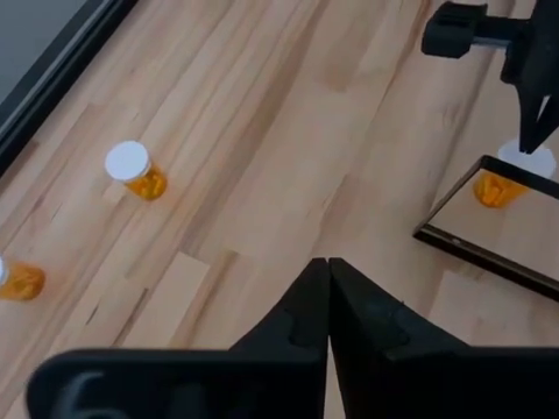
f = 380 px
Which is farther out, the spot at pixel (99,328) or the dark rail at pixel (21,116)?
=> The dark rail at pixel (21,116) is the farther one.
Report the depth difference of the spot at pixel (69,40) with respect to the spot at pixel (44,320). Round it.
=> Depth difference is 11 centimeters.
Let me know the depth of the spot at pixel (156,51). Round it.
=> Roughly 53 centimeters from the viewpoint.
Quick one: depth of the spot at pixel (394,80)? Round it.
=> Somewhere near 48 centimeters.
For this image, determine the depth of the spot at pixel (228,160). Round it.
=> The depth is 46 centimeters.
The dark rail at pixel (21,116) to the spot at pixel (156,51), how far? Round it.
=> It's about 19 centimeters.
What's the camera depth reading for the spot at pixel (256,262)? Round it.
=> About 42 centimeters.
